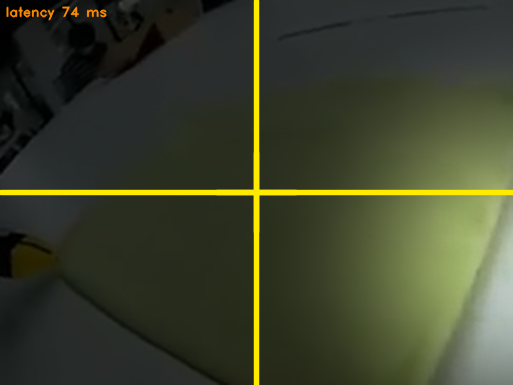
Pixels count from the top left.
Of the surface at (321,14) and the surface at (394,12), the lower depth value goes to the surface at (394,12).
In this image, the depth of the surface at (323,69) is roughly 0.38m.
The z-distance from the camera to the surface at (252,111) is 0.37m.
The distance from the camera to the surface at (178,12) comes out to 1.28m.
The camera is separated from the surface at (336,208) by 0.20m.
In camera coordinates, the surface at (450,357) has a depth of 0.12m.
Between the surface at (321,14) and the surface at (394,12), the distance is 0.16m.
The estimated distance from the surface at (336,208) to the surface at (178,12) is 1.29m.
